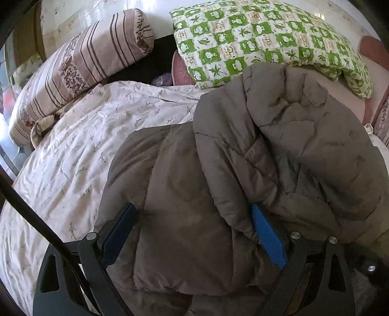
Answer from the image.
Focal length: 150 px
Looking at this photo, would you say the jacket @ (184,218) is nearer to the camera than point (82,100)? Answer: yes
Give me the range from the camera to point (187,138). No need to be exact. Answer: About 15 cm.
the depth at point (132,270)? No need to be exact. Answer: Around 8 cm.
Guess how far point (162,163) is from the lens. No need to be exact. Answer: It's 13 cm away.
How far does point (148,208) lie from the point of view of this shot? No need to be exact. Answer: The depth is 11 cm.
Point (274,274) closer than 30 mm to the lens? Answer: no
